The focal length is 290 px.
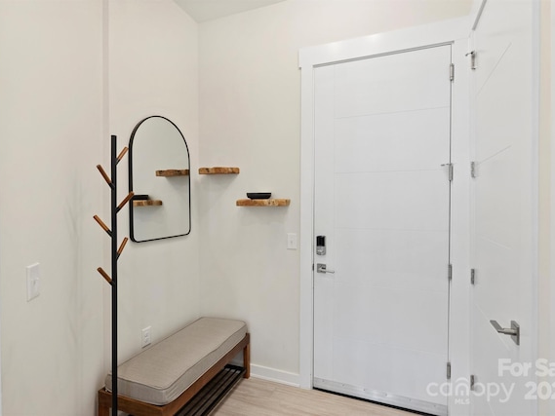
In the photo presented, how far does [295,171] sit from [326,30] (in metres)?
1.03

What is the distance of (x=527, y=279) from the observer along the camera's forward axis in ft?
3.00

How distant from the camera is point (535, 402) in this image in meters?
0.86

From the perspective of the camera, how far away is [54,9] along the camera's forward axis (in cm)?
144

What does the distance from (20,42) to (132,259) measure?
122 cm

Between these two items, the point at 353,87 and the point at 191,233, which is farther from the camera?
the point at 191,233

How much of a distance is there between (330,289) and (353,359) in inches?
19.6

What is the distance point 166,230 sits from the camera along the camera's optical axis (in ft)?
7.11

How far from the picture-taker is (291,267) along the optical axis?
2228mm

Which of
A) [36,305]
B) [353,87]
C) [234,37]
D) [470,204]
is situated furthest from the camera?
[234,37]

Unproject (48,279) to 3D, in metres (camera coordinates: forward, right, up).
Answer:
(1.42, -1.09, -0.34)

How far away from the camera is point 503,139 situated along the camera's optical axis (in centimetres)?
116

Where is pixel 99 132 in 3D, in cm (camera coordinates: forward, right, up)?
(173, -103, 44)

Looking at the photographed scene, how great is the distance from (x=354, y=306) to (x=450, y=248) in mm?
733

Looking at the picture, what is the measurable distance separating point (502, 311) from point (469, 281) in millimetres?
619

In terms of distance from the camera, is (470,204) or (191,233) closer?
(470,204)

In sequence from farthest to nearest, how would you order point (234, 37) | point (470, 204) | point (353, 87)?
point (234, 37)
point (353, 87)
point (470, 204)

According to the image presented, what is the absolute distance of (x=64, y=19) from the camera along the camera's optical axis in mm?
1499

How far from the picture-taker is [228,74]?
2419 millimetres

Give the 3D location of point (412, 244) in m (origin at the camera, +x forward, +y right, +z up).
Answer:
(1.88, 0.88, -0.24)

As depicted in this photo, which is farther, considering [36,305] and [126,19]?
[126,19]

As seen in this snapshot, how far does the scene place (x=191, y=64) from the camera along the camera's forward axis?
8.07ft

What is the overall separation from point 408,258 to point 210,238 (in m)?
1.56
